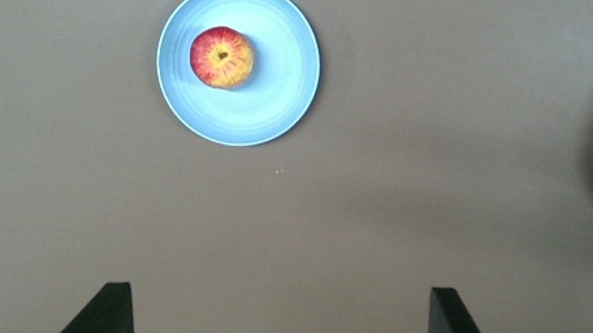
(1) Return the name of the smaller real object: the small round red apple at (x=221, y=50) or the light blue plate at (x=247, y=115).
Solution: small round red apple
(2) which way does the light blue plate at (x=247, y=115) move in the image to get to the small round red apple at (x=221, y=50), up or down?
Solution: up
